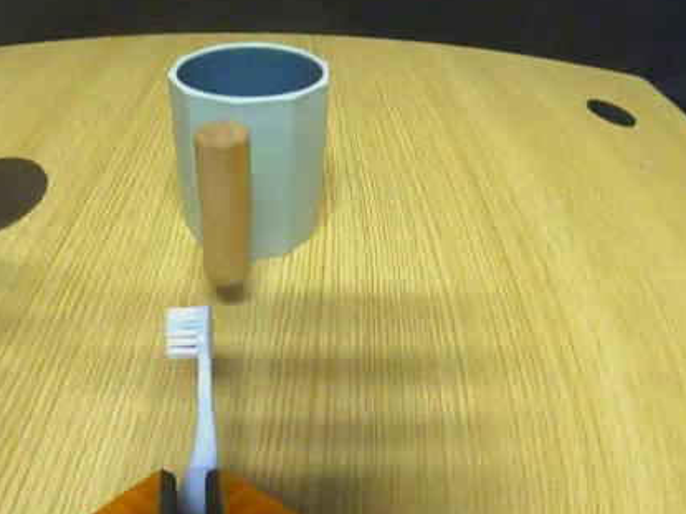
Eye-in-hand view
Say the depth of the pale blue cup at (266, 141).
21.8 cm
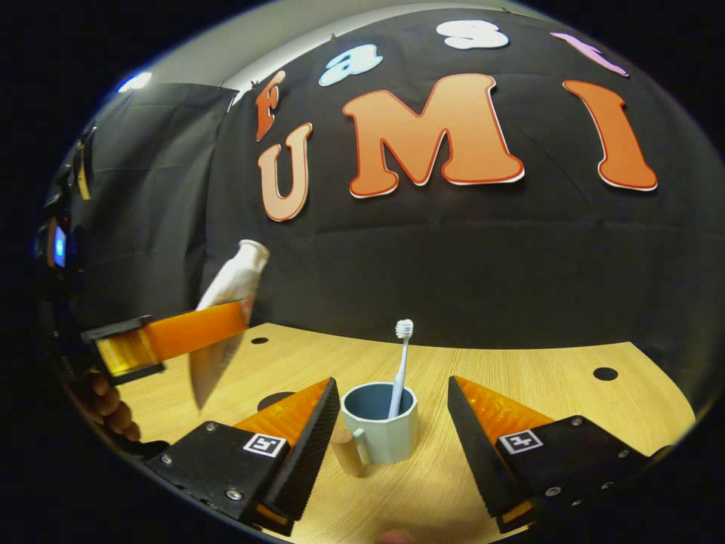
Say the depth of the point at (591, 246).
27.1 cm
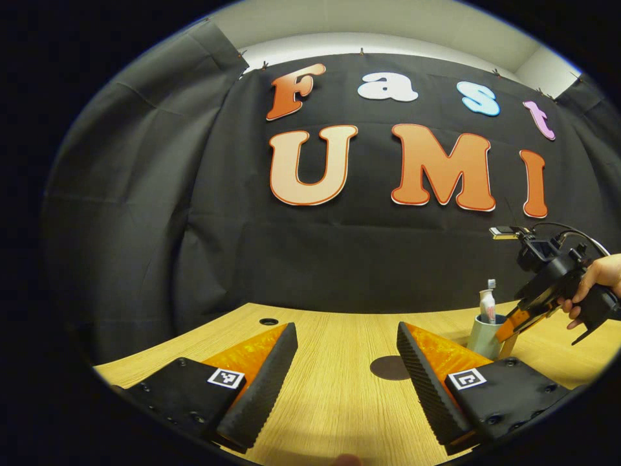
Say the depth of the point at (372, 157).
63.3 cm
